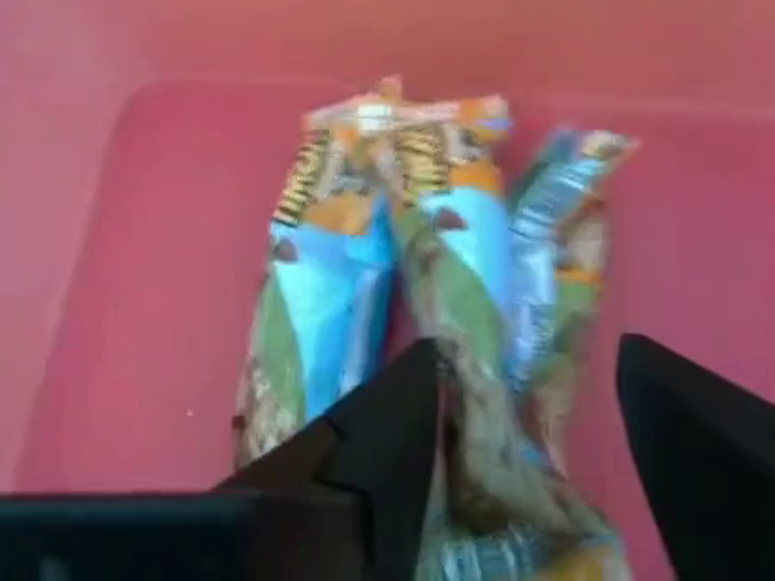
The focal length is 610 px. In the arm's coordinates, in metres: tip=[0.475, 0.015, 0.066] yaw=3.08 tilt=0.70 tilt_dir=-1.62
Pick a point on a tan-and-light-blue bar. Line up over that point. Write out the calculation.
Tan-and-light-blue bar: at (484, 431)
Going straight down, the gripper lands at: (519, 367)
Offset right in the picture ≈ -0.007 m
Offset up in the picture ≈ -0.012 m
Picture right, in the arm's axes = (cos(yaw), sin(yaw)) = (cos(3.08), sin(3.08)) = (-0.998, 0.062)
Picture up, in the arm's axes = (-sin(yaw), cos(yaw)) = (-0.062, -0.998)
Move = offset right × picture right + offset up × picture up = -0.007 × (-0.998, 0.062) + (-0.012) × (-0.062, -0.998) = (0.008, 0.012) m
New position = tip + move = (0.475, 0.015) + (0.008, 0.012) = (0.483, 0.027) m
Length of the move = √(0.008² + 0.012²) = 0.014 m
Lined up before moving (within 0.02 m)? 0.014 < 0.02, so yes
